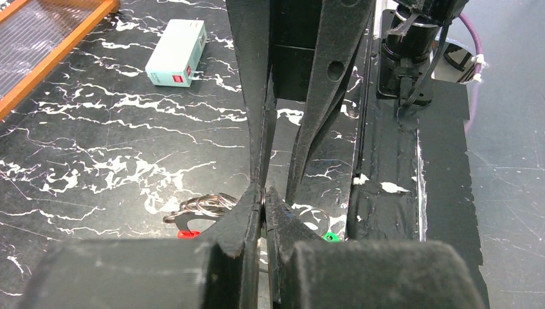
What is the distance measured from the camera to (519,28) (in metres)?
0.433

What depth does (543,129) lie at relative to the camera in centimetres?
33.3

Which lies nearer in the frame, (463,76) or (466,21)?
(463,76)

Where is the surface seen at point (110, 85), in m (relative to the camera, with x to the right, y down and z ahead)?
(-0.232, -0.105, 0.406)

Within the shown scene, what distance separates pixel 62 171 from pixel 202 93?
19.8 cm

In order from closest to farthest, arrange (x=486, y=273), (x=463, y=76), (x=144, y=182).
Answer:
(x=486, y=273) → (x=144, y=182) → (x=463, y=76)

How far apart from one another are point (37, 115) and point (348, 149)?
1.382 ft

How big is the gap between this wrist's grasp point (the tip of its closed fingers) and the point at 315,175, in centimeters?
17.4

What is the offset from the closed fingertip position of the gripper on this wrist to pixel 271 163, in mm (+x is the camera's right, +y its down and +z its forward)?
(7, -11, 176)

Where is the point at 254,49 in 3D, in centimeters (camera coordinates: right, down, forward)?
(-0.7, -5.3, 13.7)

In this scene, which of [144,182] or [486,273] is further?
[144,182]

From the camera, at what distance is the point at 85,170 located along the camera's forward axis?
0.331m

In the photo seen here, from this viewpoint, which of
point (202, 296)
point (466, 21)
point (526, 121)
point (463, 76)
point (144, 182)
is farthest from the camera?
point (466, 21)

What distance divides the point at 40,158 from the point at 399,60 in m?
0.494

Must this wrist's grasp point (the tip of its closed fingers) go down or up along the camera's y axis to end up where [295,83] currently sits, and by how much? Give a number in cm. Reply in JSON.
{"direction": "up", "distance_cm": 6.5}

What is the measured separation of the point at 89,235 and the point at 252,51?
0.270 meters

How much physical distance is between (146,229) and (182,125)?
13.7 centimetres

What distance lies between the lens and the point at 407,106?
35.4 cm

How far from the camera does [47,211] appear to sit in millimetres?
305

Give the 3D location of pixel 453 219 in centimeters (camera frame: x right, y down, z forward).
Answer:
(18.9, 6.3, 27.9)

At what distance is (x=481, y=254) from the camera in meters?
0.261

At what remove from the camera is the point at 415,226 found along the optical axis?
0.921ft

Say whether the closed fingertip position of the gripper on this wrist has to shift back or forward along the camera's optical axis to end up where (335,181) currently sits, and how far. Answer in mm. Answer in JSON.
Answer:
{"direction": "forward", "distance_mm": 160}

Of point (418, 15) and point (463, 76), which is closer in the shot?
point (418, 15)

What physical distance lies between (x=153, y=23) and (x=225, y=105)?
24.5 centimetres

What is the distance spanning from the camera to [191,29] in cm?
41.8

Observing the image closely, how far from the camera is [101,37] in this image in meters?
0.470
